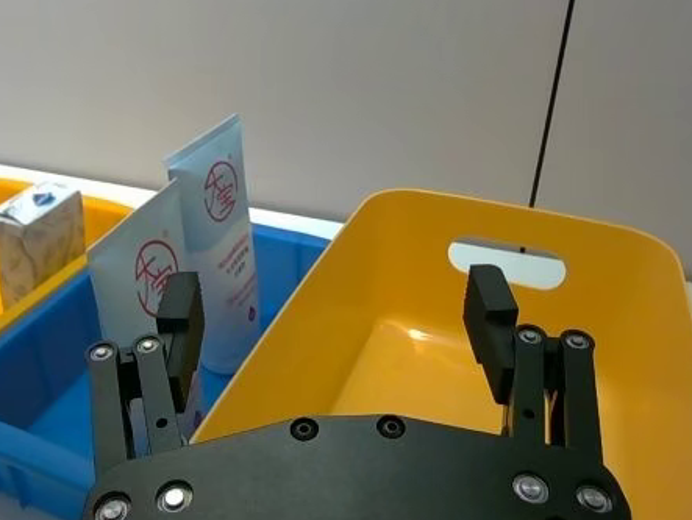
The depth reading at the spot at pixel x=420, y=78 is 50.3 centimeters.
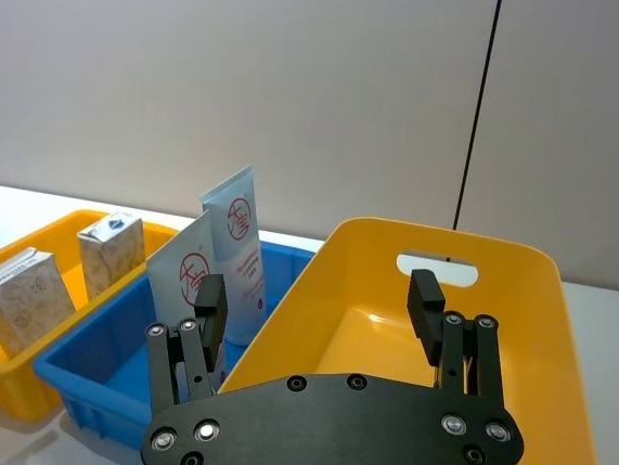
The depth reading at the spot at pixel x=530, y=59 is 41.6 centimeters.
